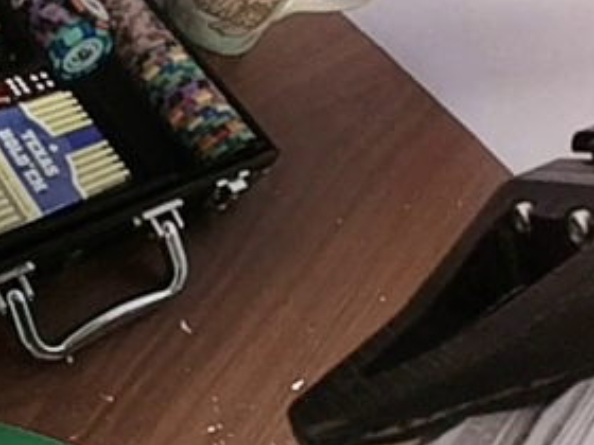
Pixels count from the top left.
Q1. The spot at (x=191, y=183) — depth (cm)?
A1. 37.2cm.

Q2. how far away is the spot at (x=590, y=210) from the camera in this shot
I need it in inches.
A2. 4.8in.

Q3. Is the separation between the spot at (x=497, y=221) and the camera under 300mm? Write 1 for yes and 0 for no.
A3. 1

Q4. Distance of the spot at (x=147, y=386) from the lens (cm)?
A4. 32.8cm.

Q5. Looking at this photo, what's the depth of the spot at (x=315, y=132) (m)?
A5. 0.521m.

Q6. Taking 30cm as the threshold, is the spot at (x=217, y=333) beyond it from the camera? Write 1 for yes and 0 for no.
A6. 1

